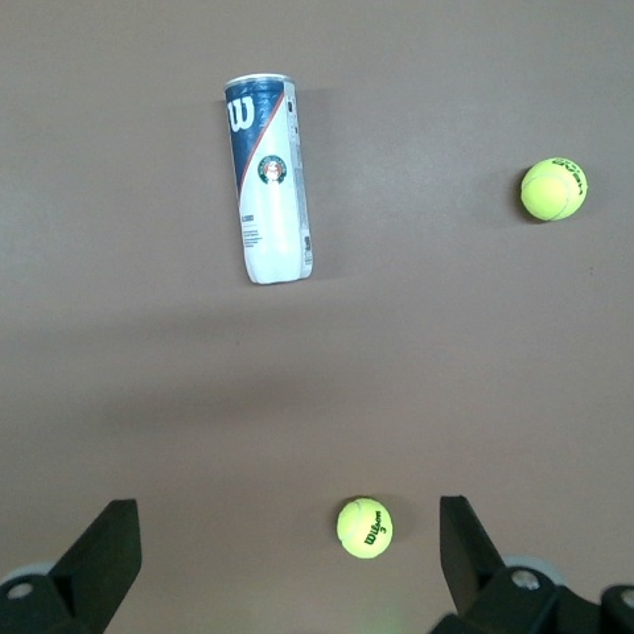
> how far left-right is the can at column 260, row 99 relative to the hand
Give it in cm.
left 4.8
> How far ahead, along the approach direction, is the can from the gripper fingers (cm)? Number only.
37.1
